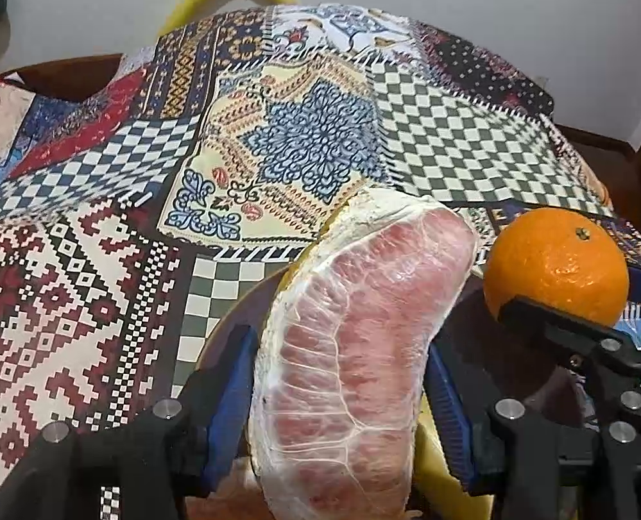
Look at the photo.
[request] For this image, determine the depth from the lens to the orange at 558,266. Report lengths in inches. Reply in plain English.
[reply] The depth is 5.1 in.
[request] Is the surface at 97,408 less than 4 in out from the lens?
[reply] No
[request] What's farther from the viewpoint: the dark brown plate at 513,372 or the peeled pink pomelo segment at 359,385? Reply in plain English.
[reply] It's the dark brown plate.
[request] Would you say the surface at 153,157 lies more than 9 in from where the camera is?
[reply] Yes
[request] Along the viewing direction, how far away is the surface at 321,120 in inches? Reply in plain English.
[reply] 12.8 in.
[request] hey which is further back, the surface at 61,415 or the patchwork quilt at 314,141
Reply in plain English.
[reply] The patchwork quilt at 314,141 is the more distant one.
